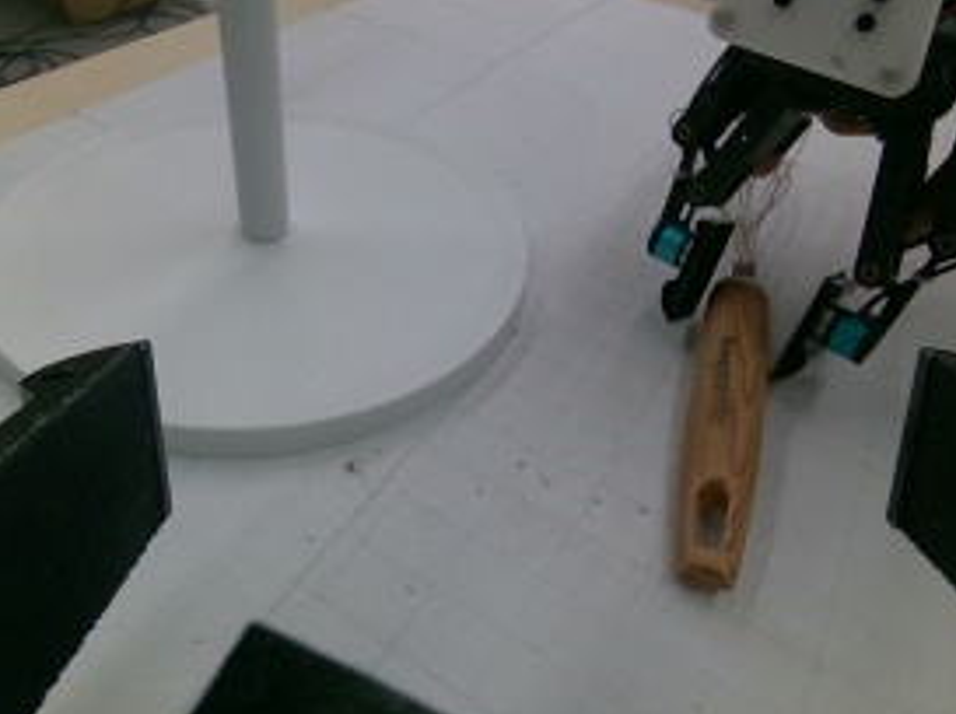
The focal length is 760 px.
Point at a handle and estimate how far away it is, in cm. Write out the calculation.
Location: (723, 421)
Edge pixels: (684, 428), (760, 436)
Size in pixels = sqrt((760 - 684)^2 + (436 - 428)^2) = 76 px
Physical size: about 2.3 cm
Depth = focal length * physical size / size in pixels = 760 * 2.3 / 76 = 23.0 cm
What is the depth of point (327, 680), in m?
0.184
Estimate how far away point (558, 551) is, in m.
0.217
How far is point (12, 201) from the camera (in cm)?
30.2
